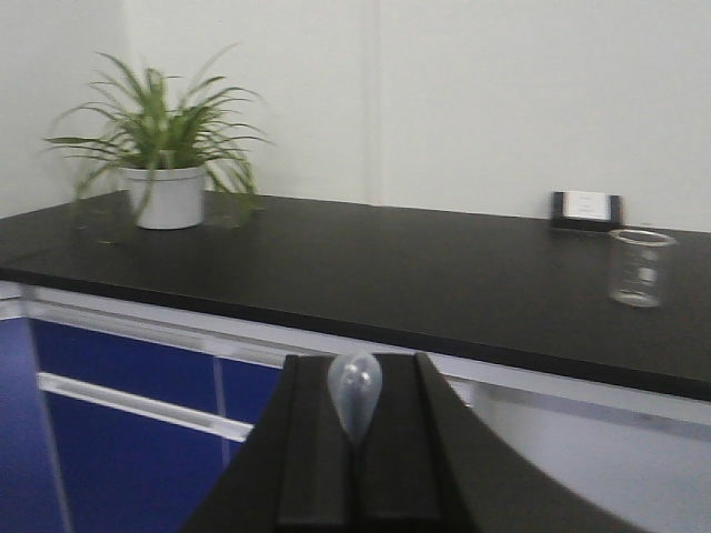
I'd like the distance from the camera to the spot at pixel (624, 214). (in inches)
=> About 49.2 inches.
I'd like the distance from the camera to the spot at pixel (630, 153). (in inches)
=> It's about 47.6 inches away.
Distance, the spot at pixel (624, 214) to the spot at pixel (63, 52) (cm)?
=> 139.1 centimeters
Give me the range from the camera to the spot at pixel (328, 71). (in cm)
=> The depth is 137.8 centimeters.
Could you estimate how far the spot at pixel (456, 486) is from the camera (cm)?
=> About 7.3 centimeters.
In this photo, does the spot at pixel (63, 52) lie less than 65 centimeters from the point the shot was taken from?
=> nope
